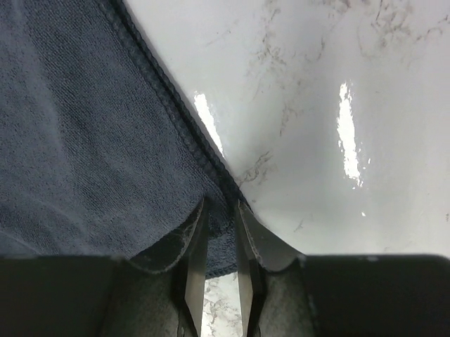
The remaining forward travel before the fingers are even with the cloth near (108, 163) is one inch.
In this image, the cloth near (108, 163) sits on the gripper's left.
